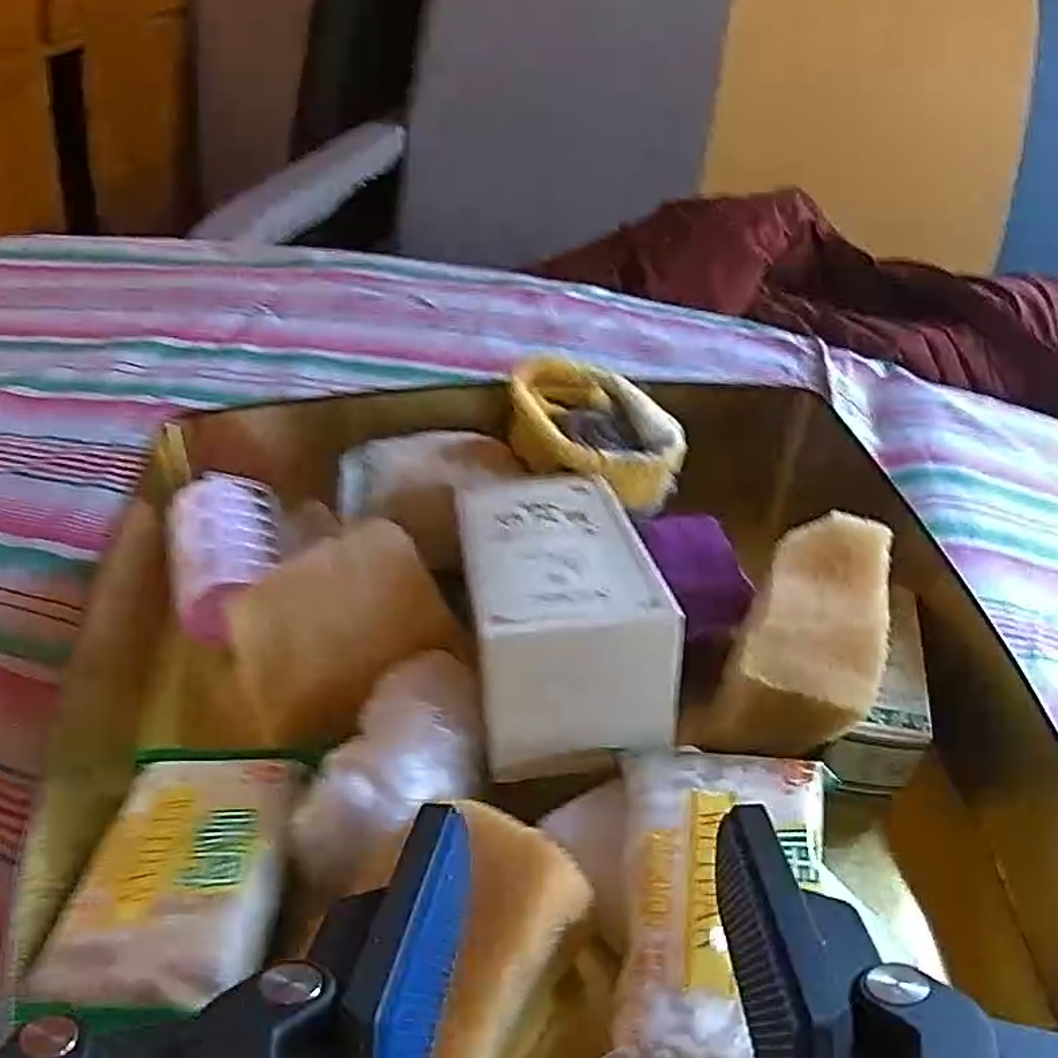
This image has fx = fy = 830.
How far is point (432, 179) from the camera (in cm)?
93.5
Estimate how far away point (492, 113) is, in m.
0.882
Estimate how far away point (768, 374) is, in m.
0.457
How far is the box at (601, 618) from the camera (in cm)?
21.2
